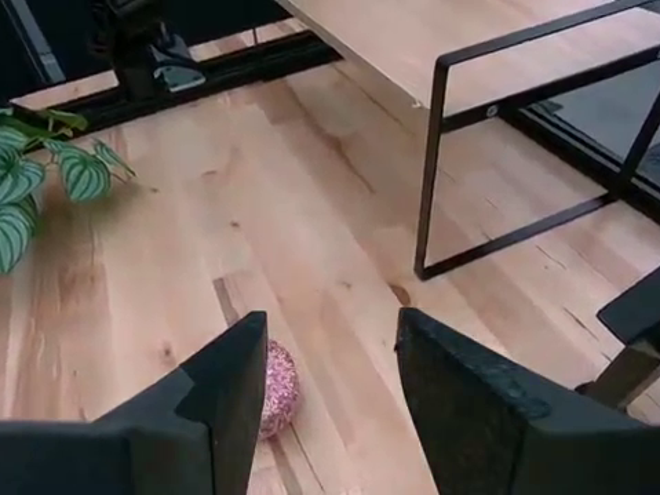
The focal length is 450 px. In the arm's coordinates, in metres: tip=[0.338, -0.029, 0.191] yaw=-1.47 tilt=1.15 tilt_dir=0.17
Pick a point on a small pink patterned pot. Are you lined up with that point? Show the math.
Small pink patterned pot: at (279, 389)
Where the gripper would land if lowered straight down: below the image
Offset right in the image: about -0.044 m
Offset up in the image: about 0.067 m
Image right, in the arm's axes = (cos(yaw), sin(yaw)) = (cos(-1.47), sin(-1.47)) = (0.101, -0.995)
Image up, in the arm's axes = (-sin(yaw), cos(yaw)) = (0.995, 0.101)
Move = offset right * image right + offset up * image up = -0.044 * (0.101, -0.995) + 0.067 * (0.995, 0.101) = (0.062, 0.051) m
Target = tip + move = (0.338, -0.029) + (0.062, 0.051) = (0.400, 0.022) m
Length of the move = sqrt(0.062^2 + 0.051^2) = 0.080 m
Lined up (within 0.02 m)? 0.080 >= 0.02, so no
